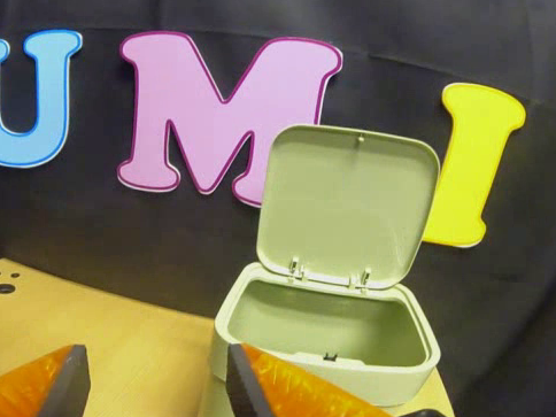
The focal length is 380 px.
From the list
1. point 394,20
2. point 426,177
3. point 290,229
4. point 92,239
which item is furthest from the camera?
point 92,239

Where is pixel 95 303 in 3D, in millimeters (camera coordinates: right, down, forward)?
(-367, 234, 681)

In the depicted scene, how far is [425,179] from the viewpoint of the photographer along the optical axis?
381 mm

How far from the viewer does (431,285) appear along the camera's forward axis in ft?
2.109

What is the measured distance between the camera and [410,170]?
1.250 feet

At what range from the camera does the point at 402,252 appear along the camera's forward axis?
1.348 ft

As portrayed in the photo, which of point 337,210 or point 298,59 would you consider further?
point 298,59

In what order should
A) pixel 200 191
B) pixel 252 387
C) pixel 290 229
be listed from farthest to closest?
1. pixel 200 191
2. pixel 290 229
3. pixel 252 387

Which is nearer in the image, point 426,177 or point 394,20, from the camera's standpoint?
point 426,177

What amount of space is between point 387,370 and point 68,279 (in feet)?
2.431

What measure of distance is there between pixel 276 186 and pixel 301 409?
0.317 m

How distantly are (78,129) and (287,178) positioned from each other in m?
0.411

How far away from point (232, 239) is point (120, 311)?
0.299 meters

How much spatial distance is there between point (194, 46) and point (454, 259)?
1.958 feet

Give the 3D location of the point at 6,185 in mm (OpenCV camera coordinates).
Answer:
(-555, -52, 613)

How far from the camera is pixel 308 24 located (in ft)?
1.612

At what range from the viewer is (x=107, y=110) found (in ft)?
1.813

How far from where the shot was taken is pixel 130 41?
50.3cm

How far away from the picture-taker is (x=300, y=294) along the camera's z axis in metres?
0.439

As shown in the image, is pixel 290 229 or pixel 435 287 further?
pixel 435 287

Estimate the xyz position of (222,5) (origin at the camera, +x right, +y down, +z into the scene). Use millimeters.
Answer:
(-61, -351, 485)

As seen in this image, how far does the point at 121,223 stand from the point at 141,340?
253 mm

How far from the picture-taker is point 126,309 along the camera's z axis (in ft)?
2.267
